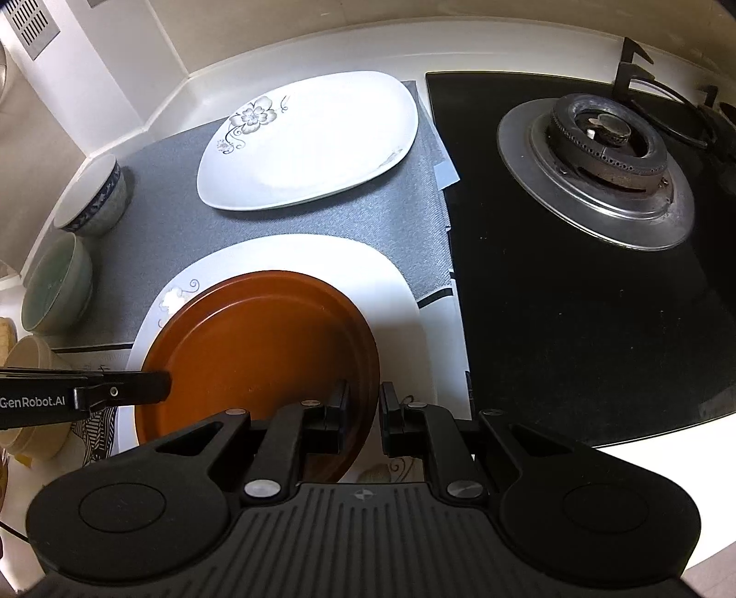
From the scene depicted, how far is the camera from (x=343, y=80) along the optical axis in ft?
1.070

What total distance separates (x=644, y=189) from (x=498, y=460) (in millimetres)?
270

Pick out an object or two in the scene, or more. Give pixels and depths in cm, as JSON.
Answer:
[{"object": "brown plate", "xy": [258, 350], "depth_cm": 17.6}, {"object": "black gas stove", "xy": [598, 276], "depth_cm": 19.9}]

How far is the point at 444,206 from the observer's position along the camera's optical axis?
0.237 m

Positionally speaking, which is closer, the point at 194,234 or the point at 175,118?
the point at 194,234

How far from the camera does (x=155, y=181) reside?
0.351 metres

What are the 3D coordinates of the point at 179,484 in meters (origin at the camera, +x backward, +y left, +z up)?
(-0.052, 0.036, -0.034)

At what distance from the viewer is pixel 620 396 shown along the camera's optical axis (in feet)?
0.536

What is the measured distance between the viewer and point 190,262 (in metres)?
0.270

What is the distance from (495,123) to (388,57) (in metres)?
0.226

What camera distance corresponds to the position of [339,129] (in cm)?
31.1

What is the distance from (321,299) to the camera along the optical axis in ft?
0.571

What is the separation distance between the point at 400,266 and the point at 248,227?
0.460 feet

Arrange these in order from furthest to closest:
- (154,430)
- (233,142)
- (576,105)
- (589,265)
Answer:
(233,142)
(576,105)
(589,265)
(154,430)

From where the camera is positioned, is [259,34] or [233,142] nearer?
[233,142]

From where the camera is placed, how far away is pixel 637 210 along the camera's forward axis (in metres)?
0.206

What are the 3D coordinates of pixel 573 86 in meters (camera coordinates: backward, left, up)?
(-0.304, -0.254, 0.276)

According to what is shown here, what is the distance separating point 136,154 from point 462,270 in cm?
47.8
